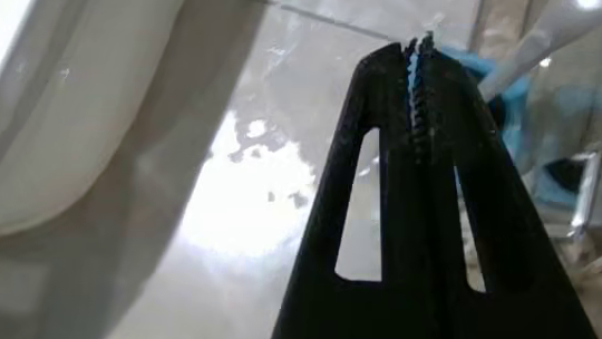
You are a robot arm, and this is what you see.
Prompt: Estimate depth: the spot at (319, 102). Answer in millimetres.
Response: 751 millimetres or so.

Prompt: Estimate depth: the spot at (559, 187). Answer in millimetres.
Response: 459 millimetres or so.

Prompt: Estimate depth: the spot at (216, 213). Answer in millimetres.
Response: 745 millimetres or so.

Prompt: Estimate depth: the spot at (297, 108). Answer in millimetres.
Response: 752 millimetres or so.

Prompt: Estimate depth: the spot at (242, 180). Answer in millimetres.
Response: 746 millimetres or so.

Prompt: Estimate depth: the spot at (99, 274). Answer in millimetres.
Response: 742 millimetres or so.

